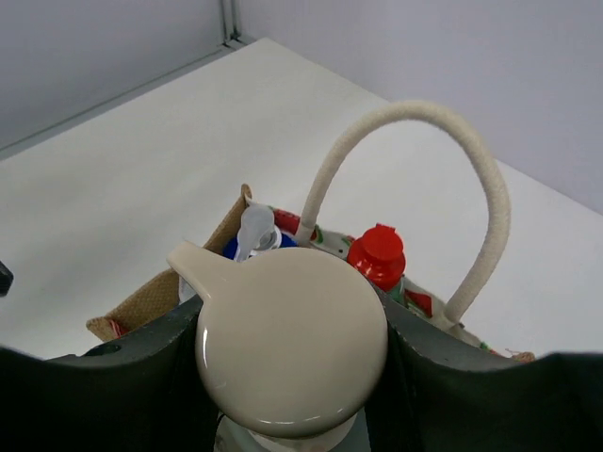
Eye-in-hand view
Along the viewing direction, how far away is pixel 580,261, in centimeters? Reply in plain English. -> Pixel 580,261 sits 43.3 centimeters from the camera.
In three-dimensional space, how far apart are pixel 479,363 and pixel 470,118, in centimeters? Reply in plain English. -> The estimated distance from pixel 470,118 to pixel 479,363 is 53.4 centimeters.
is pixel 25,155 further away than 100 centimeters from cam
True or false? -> false
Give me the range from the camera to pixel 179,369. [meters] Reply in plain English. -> The range from the camera to pixel 179,369 is 0.078 meters.
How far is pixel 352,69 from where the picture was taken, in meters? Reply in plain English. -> From where the picture was taken, pixel 352,69 is about 0.608 meters away.
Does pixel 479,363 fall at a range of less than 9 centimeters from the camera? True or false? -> true
